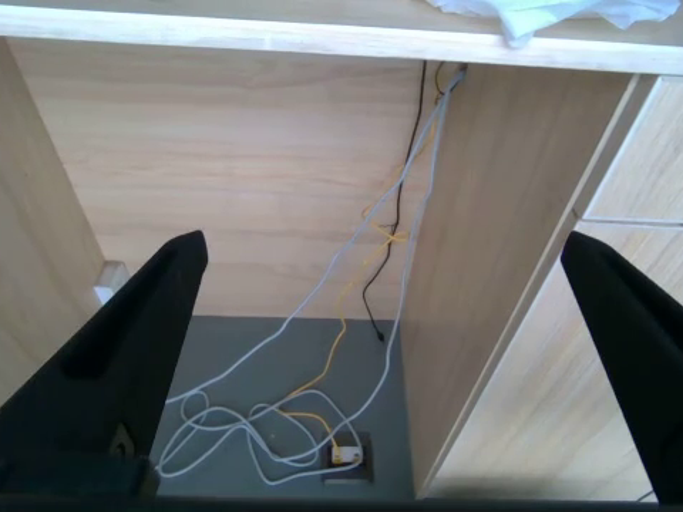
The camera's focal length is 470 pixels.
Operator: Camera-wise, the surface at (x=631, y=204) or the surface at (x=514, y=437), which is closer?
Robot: the surface at (x=631, y=204)
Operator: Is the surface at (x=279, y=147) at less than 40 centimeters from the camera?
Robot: no
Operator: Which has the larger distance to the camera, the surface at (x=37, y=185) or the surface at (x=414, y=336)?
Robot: the surface at (x=414, y=336)
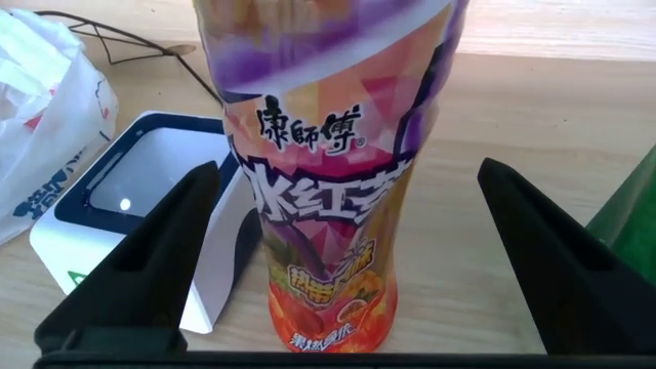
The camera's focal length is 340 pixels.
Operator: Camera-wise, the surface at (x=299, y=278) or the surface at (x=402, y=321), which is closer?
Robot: the surface at (x=299, y=278)
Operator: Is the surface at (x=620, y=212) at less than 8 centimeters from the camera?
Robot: no
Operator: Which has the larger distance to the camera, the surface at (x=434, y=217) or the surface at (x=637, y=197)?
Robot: the surface at (x=434, y=217)
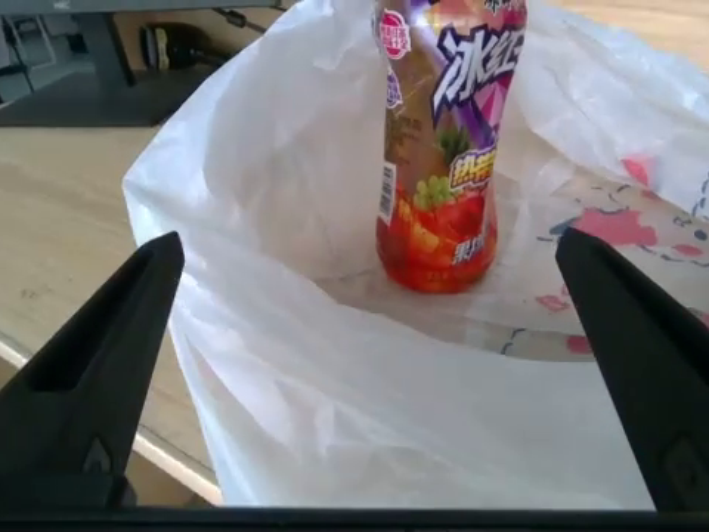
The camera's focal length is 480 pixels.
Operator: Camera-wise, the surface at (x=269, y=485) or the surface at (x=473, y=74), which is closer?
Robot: the surface at (x=269, y=485)
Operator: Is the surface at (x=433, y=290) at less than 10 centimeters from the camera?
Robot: no
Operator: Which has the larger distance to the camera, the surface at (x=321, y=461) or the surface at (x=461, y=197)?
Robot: the surface at (x=461, y=197)
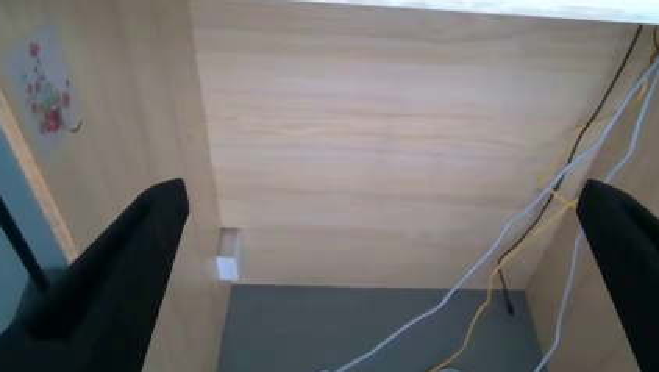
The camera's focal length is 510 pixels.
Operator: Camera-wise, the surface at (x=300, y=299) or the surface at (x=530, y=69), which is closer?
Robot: the surface at (x=530, y=69)
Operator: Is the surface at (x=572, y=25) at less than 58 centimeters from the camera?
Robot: no
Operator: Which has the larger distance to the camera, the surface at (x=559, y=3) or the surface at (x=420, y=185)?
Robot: the surface at (x=420, y=185)
